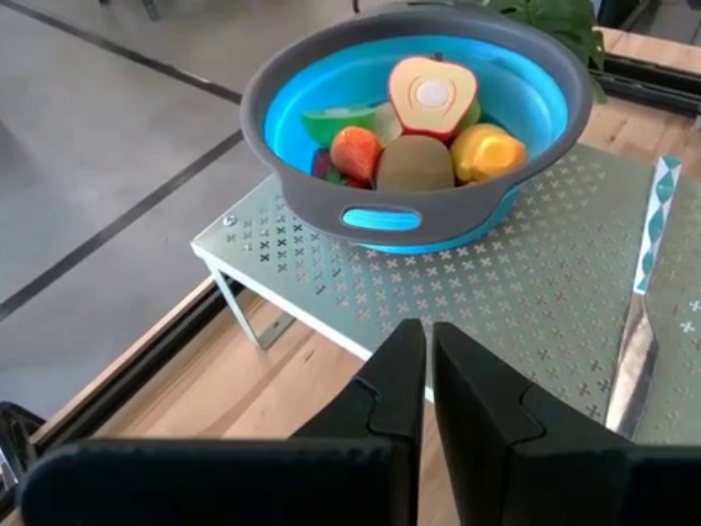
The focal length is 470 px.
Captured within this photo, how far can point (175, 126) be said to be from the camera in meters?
2.283

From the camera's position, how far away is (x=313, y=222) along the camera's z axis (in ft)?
0.689

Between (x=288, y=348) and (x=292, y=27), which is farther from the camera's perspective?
(x=292, y=27)

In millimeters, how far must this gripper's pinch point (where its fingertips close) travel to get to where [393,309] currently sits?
163

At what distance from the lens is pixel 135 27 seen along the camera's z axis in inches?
119.94

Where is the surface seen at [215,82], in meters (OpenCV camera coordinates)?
(-0.697, -0.937, 2.506)

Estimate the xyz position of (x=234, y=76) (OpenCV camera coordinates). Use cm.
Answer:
(-60.2, -97.3, 251.6)

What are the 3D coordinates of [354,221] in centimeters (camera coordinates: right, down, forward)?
(0.2, -1.8, 20.6)

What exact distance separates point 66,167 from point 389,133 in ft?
7.531

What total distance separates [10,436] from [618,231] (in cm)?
47.4

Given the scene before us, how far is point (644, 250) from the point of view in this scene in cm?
26.3

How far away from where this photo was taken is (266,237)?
320mm

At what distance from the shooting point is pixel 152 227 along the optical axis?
1.844 metres

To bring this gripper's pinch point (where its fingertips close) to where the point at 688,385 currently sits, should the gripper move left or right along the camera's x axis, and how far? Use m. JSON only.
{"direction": "right", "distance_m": 0.149}

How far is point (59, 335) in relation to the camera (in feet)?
5.132

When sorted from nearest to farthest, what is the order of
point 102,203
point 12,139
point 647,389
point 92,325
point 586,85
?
point 647,389
point 586,85
point 92,325
point 102,203
point 12,139

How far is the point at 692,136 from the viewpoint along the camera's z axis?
551 mm

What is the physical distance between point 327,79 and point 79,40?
3.391m

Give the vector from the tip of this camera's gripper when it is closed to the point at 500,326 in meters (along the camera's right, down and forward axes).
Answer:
(0.065, 0.015, 0.146)

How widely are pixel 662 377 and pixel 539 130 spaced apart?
0.155 m

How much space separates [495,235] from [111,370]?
0.352 meters

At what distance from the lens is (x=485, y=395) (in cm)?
6.9

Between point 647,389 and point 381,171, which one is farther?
point 381,171

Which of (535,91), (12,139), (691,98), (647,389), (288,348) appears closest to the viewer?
(647,389)

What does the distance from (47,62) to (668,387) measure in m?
3.500

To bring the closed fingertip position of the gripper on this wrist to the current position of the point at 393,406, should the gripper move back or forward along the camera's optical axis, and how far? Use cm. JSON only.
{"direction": "back", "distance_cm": 4.2}

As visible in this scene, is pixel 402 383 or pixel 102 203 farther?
pixel 102 203
